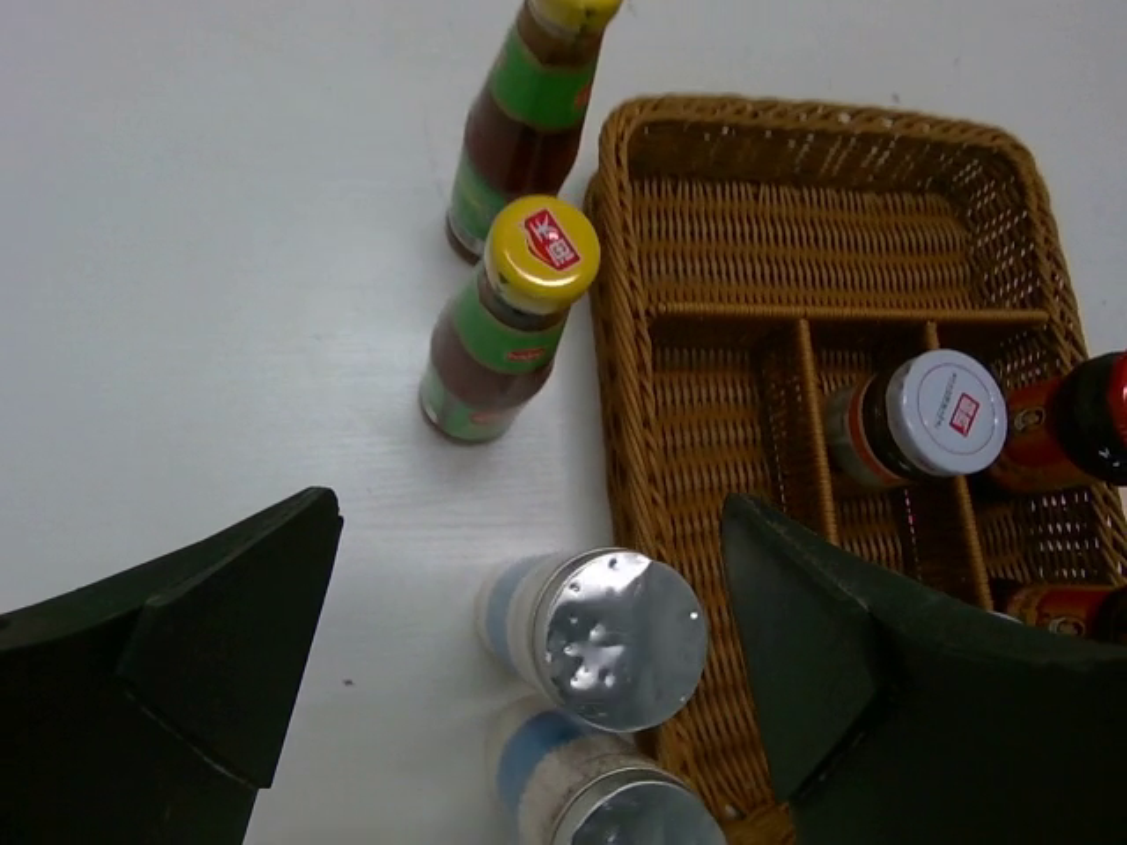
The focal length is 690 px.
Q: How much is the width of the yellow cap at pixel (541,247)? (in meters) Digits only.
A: 0.033
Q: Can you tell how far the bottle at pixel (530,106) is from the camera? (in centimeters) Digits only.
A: 26.9
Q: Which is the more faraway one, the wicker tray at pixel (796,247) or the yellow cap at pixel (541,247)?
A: wicker tray
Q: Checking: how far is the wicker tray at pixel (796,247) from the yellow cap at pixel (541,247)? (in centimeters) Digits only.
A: 30.0
